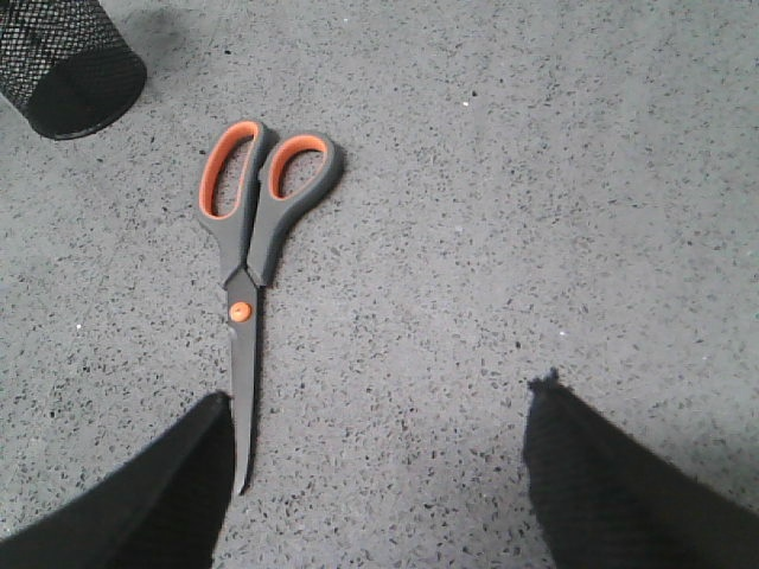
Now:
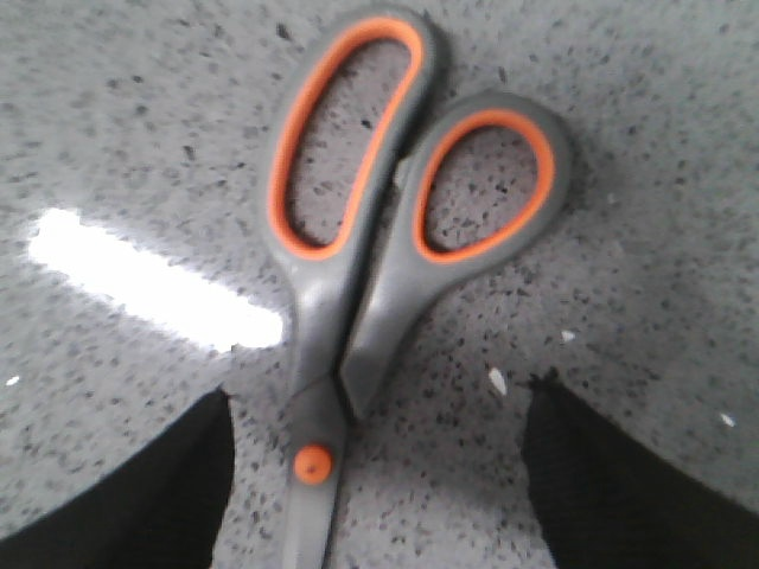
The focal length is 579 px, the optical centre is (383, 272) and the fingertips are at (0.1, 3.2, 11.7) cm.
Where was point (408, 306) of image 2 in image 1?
[274, 222]
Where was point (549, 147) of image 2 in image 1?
[327, 144]
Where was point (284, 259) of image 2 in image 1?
[211, 225]
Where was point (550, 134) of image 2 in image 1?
[327, 141]
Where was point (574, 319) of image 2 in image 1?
[366, 213]
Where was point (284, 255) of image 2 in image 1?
[210, 223]
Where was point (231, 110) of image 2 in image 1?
[183, 187]
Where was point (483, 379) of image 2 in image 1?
[327, 253]
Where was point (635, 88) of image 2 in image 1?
[364, 120]
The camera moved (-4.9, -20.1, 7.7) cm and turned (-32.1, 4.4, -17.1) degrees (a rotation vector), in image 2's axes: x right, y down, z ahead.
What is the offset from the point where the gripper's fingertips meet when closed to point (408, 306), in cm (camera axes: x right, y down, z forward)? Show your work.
In image 1: (274, 222)
Lens distortion: small
Corrected for the turn = (274, 222) rotated by (32.1, -4.4, 17.1) degrees = (275, -217)
Shift in y = -217 - 306 = -523 px
Pixels from centre = -217 - 272 = -489 px
Depth = (focal length · move down - pixels from centre · move ahead) / shift = (579 · (-20.1) - (-489) · 7.7) / (-523) = (-11637.9 - (-3765.3)) / (-523) = -7872.6 / (-523) = 15.1 cm
Right of the camera = (x - centre x) · depth / focal length = (408 - 383) · 15.1 / 579 = 0.7 cm
Down from the camera = (y - centre y) · depth / focal length = (306 - 272) · 15.1 / 579 = 0.9 cm
Offset = (right, down, depth) - fingertips = (0.7, 0.9, 15.1) - (0.1, 3.2, 11.7) = (0.6, -2.3, 3.4) cm
Between the fingers? no
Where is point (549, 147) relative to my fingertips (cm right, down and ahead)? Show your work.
In image 1: (327, 144)
Lens distortion: small
Corrected for the turn = (327, 144) rotated by (32.1, -4.4, 17.1) degrees = (369, -323)
Shift in y = -323 - 147 = -470 px
Pixels from centre = -323 - 272 = -595 px
Depth = (focal length · move down - pixels from centre · move ahead) / shift = (579 · (-20.1) - (-595) · 7.7) / (-470) = (-11637.9 - (-4581.5)) / (-470) = -7056.4 / (-470) = 15.0 cm
Right of the camera = (x - centre x) · depth / focal length = (549 - 383) · 15.0 / 579 = 4.3 cm
Down from the camera = (y - centre y) · depth / focal length = (147 - 272) · 15.0 / 579 = -3.2 cm
Offset = (right, down, depth) - fingertips = (4.3, -3.2, 15.0) - (0.1, 3.2, 11.7) = (4.2, -6.4, 3.3) cm
Between the fingers? no
